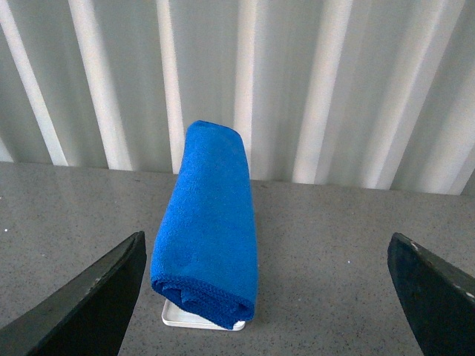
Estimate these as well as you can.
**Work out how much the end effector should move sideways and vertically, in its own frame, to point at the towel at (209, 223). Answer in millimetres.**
left by 38mm, then down by 125mm

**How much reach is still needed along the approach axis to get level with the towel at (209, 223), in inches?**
6.8in

